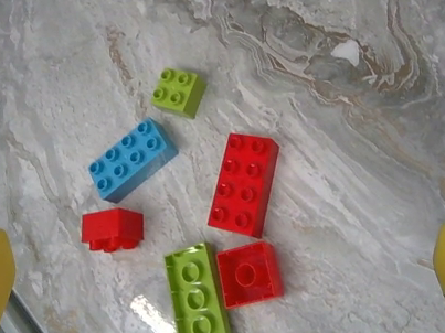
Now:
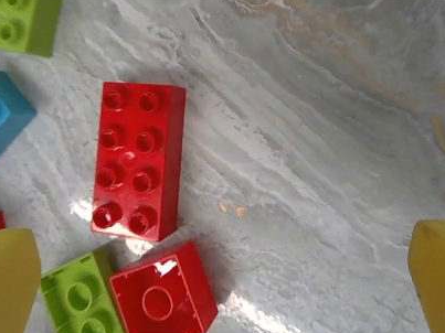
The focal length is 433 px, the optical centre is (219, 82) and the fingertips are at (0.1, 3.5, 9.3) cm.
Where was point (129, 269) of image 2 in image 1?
[230, 250]
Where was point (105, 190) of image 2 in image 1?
[221, 198]
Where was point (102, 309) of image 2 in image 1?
[203, 284]
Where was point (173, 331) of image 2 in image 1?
[254, 294]
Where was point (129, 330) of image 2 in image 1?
[224, 290]
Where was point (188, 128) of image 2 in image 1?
[277, 171]
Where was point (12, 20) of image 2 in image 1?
[178, 91]
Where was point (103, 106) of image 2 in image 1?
[227, 146]
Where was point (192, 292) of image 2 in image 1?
[270, 270]
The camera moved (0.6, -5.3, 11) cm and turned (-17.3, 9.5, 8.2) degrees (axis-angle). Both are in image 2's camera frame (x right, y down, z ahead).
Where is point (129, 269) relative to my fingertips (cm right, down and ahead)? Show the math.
Same point in image 1: (230, 250)
Lens distortion: small
Without the rotation = (230, 250) rotated by (17.3, -9.5, -8.2) degrees = (173, 114)
Disparity in y = 114 - 269 = -155 px
Pixels from centre = 114 - 82 = 32 px
Depth = (focal length * move down - pixels from centre * move ahead) / disparity = (433 * (-5.3) - 32 * 11) / (-155) = (-2294.9 - 352) / (-155) = -2646.9 / (-155) = 17.1 cm
Right of the camera = (x - centre x) * depth / focal length = (129 - 219) * 17.1 / 433 = -3.6 cm
Down from the camera = (y - centre y) * depth / focal length = (269 - 82) * 17.1 / 433 = 7.4 cm
From the fingertips = (right, down, depth) - fingertips = (-3.6, 7.4, 17.1) - (0.1, 3.5, 9.3) = (-3.7, 3.9, 7.8) cm
Between the fingers? no
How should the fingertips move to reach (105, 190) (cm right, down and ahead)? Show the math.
Same point in image 1: (221, 198)
Lens distortion: small
Without the rotation = (221, 198) rotated by (17.3, -9.5, -8.2) degrees = (156, 69)
Disparity in y = 69 - 190 = -121 px
Pixels from centre = 69 - 82 = -13 px
Depth = (focal length * move down - pixels from centre * move ahead) / disparity = (433 * (-5.3) - (-13) * 11) / (-121) = (-2294.9 - (-143)) / (-121) = -2151.9 / (-121) = 17.8 cm
Right of the camera = (x - centre x) * depth / focal length = (105 - 219) * 17.8 / 433 = -4.7 cm
Down from the camera = (y - centre y) * depth / focal length = (190 - 82) * 17.8 / 433 = 4.4 cm
From the fingertips = (right, down, depth) - fingertips = (-4.7, 4.4, 17.8) - (0.1, 3.5, 9.3) = (-4.8, 0.9, 8.5) cm
Between the fingers? no
